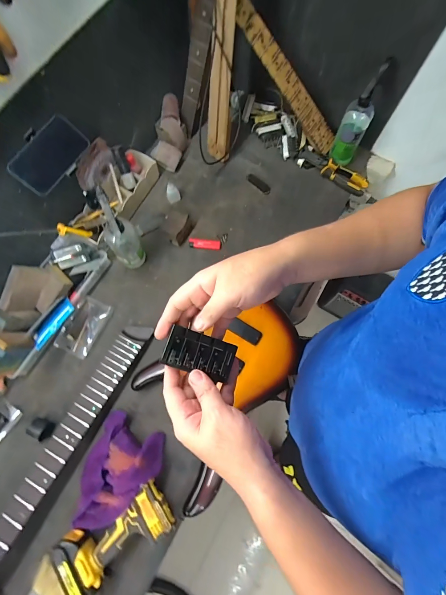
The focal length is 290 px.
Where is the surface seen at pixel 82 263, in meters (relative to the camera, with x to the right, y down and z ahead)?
(-0.355, -0.085, 0.719)

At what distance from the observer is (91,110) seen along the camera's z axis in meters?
0.69

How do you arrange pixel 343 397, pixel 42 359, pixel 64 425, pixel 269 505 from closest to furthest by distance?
pixel 269 505, pixel 343 397, pixel 64 425, pixel 42 359

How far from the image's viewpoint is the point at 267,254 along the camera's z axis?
0.33 meters

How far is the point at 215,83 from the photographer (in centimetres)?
65.7

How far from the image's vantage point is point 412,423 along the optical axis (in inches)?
8.73

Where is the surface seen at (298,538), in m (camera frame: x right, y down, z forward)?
(0.071, 0.226, 0.268)

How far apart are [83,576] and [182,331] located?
20.88 inches

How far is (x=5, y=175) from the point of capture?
1.755 ft

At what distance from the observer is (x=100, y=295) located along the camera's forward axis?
28.10 inches

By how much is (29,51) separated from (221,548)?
1754 mm

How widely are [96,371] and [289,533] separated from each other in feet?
1.71

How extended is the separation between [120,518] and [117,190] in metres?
0.75

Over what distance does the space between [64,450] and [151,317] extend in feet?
1.07

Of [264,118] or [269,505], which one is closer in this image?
[269,505]

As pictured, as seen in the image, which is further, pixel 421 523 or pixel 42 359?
pixel 42 359

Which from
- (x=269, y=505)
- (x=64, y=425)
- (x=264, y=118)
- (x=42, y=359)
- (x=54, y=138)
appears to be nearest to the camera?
(x=269, y=505)

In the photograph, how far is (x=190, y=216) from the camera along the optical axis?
77.1cm

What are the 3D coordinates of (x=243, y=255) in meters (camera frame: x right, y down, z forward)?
(0.024, -0.049, 0.339)

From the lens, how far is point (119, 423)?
0.62 m

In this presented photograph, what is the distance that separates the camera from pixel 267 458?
1.005 ft

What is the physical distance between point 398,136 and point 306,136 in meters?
0.23

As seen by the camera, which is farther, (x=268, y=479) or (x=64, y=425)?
(x=64, y=425)
